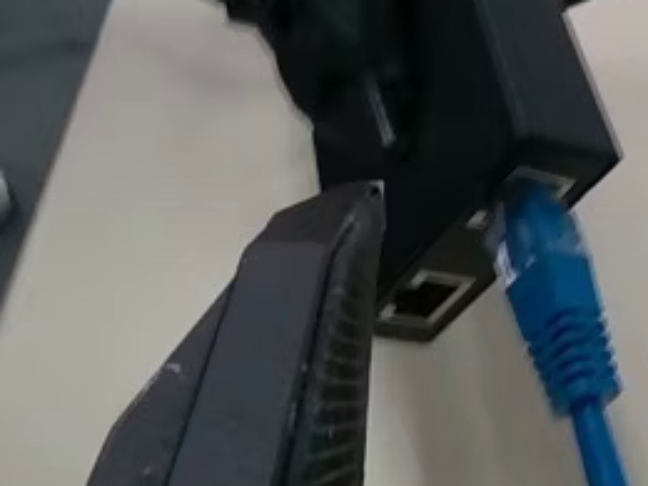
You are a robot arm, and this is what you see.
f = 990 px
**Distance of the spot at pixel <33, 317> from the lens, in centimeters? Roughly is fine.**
Roughly 29 centimeters.

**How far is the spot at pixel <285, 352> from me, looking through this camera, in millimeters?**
Roughly 71 millimeters.

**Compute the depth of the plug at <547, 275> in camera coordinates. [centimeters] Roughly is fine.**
Roughly 14 centimeters.

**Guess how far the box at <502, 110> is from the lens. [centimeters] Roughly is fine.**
Roughly 14 centimeters.

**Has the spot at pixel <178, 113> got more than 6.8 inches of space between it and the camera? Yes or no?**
Yes.

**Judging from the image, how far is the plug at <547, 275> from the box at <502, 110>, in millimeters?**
Roughly 25 millimeters.

